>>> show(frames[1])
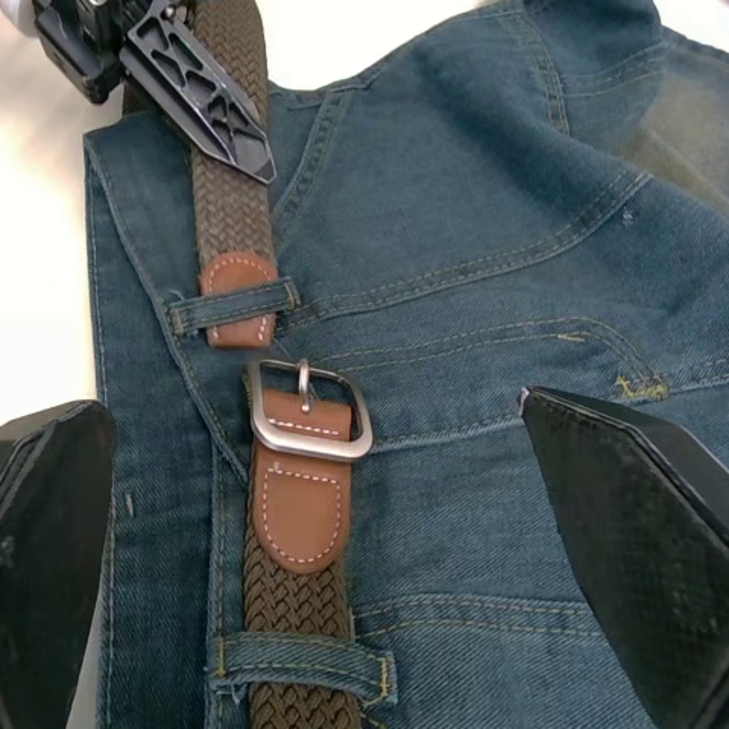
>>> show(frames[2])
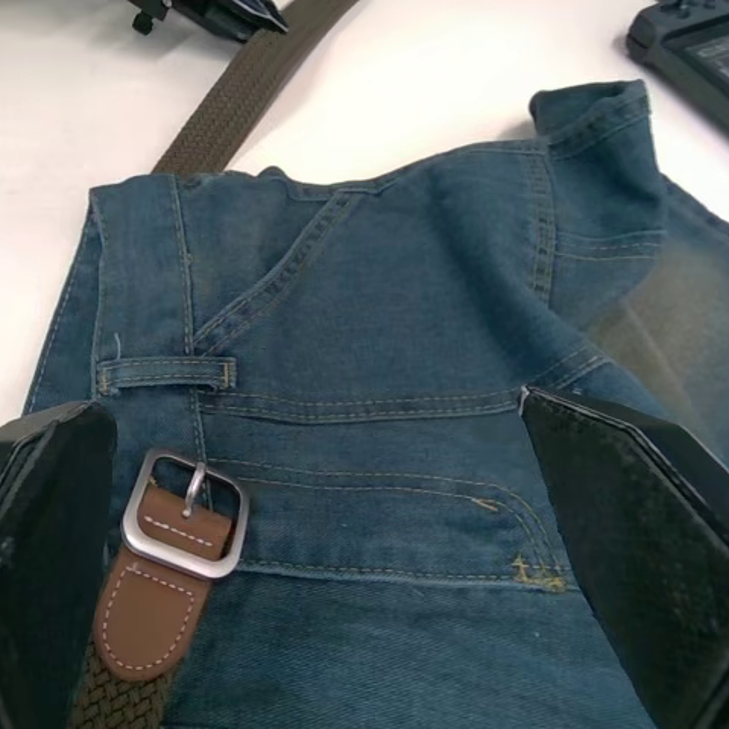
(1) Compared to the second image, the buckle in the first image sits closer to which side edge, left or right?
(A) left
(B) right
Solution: (B) right
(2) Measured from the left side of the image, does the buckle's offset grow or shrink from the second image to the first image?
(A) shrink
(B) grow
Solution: (B) grow
